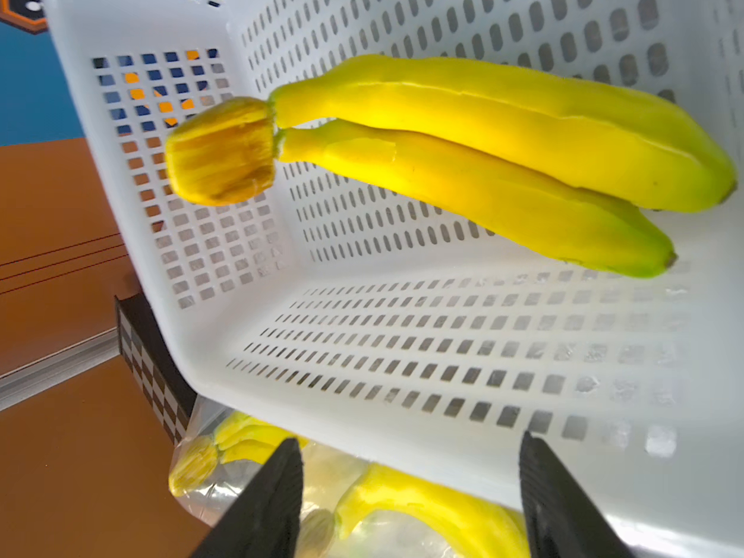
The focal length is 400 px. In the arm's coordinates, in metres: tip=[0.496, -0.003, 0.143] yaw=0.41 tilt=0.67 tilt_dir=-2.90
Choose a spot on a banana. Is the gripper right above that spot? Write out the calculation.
Banana: at (573, 224)
Where the gripper would land: (548, 309)
Gap right in the image ≈ 0.006 m
Gap up in the image ≈ 0.036 m
Image right, in the arm's axes = (cos(yaw), sin(yaw)) = (cos(0.41), sin(0.41)) = (0.917, 0.399)
Image up, in the arm's axes = (-sin(yaw), cos(yaw)) = (-0.399, 0.917)
Move = gap right × image right + gap up × image up = 0.006 × (0.917, 0.399) + 0.036 × (-0.399, 0.917) = (-0.009, 0.035) m
Goal = tip + move = (0.496, -0.003) + (-0.009, 0.035) = (0.487, 0.032) m
Length of the move = √((-0.009)² + 0.035²) = 0.036 m
Lined up (within 0.02 m)? 0.036 ≥ 0.02, so no
